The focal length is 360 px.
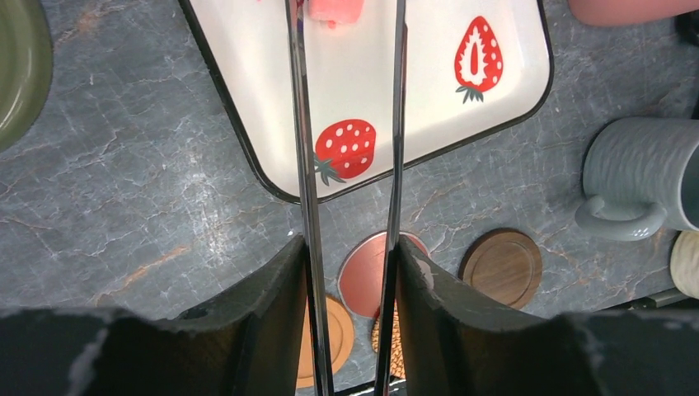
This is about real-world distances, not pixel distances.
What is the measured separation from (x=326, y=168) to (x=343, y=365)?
18.2 cm

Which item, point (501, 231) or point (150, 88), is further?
point (501, 231)

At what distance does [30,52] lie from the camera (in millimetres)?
219

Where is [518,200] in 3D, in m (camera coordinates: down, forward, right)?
(0.001, 0.339, 0.156)

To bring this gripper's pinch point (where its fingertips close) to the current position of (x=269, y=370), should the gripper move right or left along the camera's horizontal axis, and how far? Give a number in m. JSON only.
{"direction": "left", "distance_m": 0.017}

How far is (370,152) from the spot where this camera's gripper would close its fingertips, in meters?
0.153

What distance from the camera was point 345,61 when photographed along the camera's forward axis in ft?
0.901

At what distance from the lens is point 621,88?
0.343 meters

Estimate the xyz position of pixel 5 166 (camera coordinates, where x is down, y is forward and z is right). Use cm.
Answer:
(-2.2, 23.8, -23.5)

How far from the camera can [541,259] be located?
0.350 meters

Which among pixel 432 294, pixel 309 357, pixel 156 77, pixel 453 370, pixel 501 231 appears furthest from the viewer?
pixel 501 231

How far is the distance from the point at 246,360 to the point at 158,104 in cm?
24.6

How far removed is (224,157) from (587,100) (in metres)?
0.333

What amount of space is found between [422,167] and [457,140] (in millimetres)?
37

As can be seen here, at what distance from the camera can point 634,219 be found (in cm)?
30.3

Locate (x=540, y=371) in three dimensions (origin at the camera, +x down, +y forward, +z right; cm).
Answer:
(1.9, 3.9, 2.0)

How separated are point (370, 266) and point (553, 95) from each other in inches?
9.06

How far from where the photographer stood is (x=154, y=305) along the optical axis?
277mm

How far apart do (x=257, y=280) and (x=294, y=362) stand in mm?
32

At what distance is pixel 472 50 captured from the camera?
0.296 meters

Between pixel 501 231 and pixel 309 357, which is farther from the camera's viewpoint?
pixel 501 231

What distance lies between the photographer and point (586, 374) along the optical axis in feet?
0.104

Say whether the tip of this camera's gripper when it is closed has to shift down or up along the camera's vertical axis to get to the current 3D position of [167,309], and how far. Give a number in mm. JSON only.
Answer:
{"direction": "down", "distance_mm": 69}

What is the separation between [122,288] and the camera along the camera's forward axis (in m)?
0.269

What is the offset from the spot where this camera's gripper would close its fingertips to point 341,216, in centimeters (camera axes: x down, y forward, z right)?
(-0.4, 15.1, -0.9)

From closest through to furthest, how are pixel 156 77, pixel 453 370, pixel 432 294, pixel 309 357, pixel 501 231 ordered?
pixel 453 370 → pixel 432 294 → pixel 156 77 → pixel 309 357 → pixel 501 231

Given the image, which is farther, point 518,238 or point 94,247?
point 518,238
